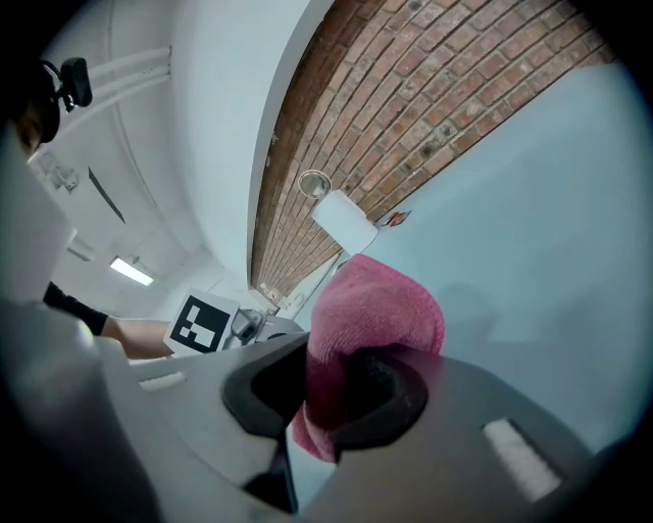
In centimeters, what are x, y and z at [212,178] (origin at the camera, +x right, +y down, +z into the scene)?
(-95.0, -64.2, 99.0)

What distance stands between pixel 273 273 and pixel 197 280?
2.942 meters

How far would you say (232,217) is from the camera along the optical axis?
124.0cm

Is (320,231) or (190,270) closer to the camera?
(320,231)

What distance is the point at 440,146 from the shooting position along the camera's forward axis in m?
0.368

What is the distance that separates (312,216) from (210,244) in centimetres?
313.4

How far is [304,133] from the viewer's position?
0.578 meters

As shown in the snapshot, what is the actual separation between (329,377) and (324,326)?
31 millimetres

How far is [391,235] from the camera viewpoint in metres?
0.404

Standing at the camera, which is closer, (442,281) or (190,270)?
(442,281)

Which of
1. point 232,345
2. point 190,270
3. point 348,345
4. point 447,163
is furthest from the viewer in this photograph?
point 190,270

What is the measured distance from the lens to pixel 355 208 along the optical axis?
0.524 meters

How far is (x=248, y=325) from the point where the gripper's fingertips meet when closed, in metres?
0.101

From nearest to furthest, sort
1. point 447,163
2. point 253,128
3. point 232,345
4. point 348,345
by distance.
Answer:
point 348,345, point 232,345, point 447,163, point 253,128

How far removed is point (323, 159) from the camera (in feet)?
2.058

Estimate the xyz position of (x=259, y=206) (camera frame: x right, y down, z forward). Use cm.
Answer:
(-56.9, -40.9, 115.2)

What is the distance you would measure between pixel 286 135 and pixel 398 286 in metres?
0.852

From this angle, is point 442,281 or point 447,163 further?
point 447,163

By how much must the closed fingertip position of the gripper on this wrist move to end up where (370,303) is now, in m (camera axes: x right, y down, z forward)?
(0.030, -0.026, -0.022)

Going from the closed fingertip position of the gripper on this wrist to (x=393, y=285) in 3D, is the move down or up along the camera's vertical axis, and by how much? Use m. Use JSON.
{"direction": "up", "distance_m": 0.035}

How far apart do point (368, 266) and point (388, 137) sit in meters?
0.569

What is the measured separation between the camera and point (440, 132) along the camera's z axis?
1.111 feet

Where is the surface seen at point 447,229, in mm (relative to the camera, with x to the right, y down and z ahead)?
(190, -45, 211)

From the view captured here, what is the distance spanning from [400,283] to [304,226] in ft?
3.189

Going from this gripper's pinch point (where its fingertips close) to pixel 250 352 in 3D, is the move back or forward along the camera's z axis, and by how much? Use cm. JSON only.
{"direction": "back", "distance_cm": 4.1}

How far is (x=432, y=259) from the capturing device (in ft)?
0.651

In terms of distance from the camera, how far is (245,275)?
2545 mm
